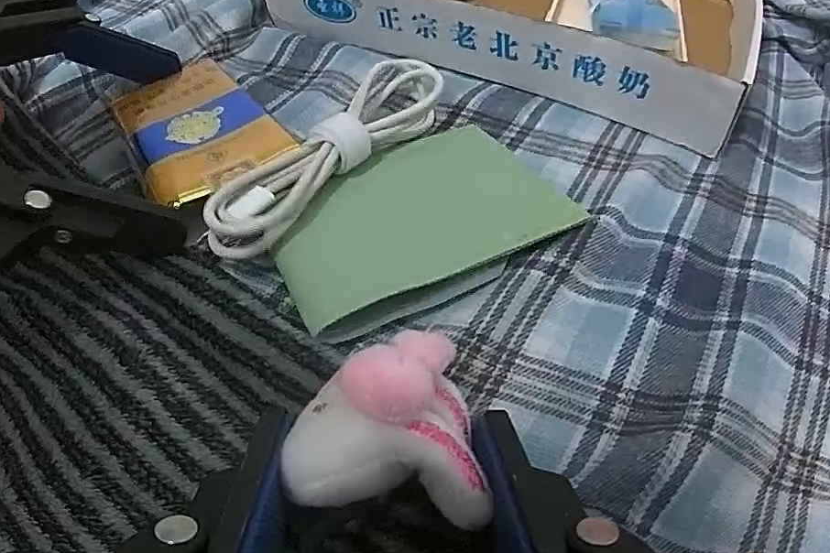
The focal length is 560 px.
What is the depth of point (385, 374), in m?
0.101
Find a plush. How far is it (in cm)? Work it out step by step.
Pixel: (389, 438)
Edge pixels: (280, 470), (470, 423)
Apparent size = √((470 - 280)² + (470 - 423)²) = 196 px
Actual size ≈ 3.7 cm
Distance = focal length × actual size / apparent size = 560 × 3.7 / 196 = 10.6 cm
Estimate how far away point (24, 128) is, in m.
0.210
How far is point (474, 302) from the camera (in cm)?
16.5
